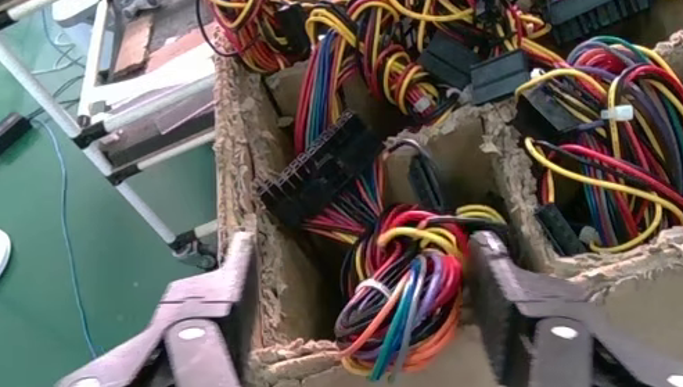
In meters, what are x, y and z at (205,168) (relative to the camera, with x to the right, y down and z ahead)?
(-0.395, -0.071, 1.753)

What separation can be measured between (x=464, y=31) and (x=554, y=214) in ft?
0.301

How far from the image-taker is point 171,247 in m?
1.549

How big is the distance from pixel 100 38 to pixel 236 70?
137.2 centimetres

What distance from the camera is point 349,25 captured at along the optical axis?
0.265 metres

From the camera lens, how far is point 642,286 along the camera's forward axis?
16.5 cm

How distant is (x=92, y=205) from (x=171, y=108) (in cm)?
83.4

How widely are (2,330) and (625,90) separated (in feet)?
6.145

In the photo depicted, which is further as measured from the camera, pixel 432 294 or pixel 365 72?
pixel 365 72

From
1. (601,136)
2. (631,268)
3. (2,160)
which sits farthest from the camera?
(2,160)

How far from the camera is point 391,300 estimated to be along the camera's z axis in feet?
0.557

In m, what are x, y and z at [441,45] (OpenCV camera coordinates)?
(0.041, -0.061, 0.257)

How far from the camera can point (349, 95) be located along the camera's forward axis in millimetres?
280

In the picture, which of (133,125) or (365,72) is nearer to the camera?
(365,72)

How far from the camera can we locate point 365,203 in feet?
0.820

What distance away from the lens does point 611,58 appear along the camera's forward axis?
0.214 m

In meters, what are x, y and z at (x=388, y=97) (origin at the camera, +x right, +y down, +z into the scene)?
(0.020, -0.041, 0.268)

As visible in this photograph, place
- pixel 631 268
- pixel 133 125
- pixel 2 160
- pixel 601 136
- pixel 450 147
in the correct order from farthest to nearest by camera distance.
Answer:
pixel 2 160
pixel 133 125
pixel 450 147
pixel 601 136
pixel 631 268

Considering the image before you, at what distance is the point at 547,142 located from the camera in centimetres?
20.5

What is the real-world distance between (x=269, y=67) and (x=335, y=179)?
0.324 ft

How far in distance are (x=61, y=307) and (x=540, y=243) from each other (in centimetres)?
171.4

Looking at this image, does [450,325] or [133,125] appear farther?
[133,125]

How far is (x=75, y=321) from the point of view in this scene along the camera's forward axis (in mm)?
1599
